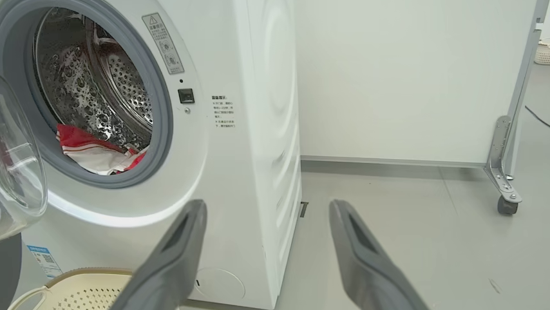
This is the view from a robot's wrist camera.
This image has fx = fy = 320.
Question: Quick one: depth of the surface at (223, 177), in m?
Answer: 0.453 m

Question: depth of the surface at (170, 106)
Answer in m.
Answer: 0.433 m

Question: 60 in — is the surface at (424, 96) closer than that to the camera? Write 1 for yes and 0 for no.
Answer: 1

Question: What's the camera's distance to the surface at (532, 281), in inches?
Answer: 24.7 in

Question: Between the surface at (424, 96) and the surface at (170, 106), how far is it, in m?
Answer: 0.703 m

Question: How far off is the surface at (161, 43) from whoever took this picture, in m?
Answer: 0.396 m

